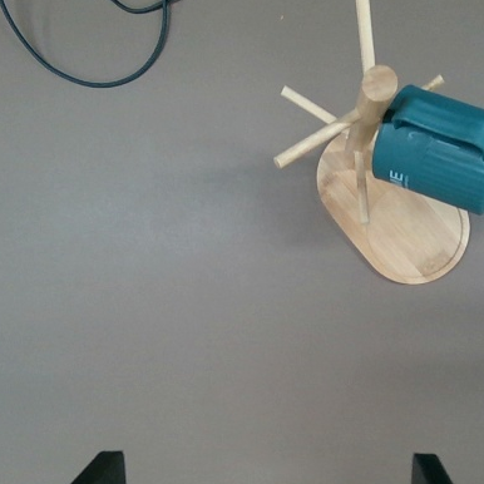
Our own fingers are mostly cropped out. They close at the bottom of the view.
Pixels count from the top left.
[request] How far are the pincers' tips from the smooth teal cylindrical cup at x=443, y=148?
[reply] 11.3 in
